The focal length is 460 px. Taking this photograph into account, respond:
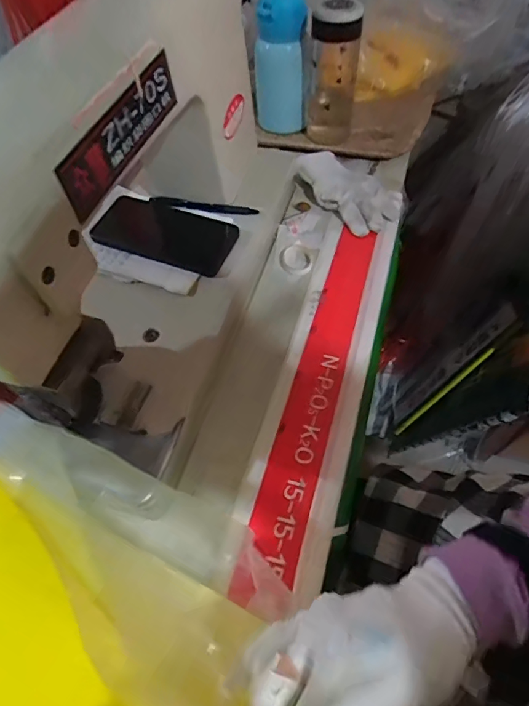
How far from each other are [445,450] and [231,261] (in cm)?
89.6

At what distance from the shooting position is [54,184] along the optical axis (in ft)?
0.953

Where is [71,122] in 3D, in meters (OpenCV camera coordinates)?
(-0.125, -0.149, 0.295)

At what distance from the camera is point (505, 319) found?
96.7 cm

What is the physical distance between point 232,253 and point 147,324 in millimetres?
129

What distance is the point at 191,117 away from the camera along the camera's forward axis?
1.609ft

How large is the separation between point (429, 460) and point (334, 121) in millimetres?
869

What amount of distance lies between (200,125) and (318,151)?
0.808 feet

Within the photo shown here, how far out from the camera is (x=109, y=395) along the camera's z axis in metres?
0.436

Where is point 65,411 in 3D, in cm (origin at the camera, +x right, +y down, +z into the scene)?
(-17.1, 5.0, 39.5)

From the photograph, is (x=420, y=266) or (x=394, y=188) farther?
(x=420, y=266)

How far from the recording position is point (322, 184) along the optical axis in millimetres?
647

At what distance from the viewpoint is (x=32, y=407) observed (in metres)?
0.380

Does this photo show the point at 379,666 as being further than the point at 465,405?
No

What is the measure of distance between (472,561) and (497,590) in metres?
0.020

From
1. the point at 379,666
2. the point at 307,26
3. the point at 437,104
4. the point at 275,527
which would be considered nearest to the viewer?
the point at 379,666

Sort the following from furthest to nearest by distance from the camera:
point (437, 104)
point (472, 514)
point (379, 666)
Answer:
point (437, 104), point (472, 514), point (379, 666)

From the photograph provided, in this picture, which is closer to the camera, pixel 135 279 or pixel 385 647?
pixel 385 647

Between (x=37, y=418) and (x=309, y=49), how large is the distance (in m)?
0.579

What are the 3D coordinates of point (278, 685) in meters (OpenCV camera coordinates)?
(0.008, 0.184, 0.254)

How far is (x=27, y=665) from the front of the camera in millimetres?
333

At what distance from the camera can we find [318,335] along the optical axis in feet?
1.750

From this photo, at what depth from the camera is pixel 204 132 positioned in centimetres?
49.9
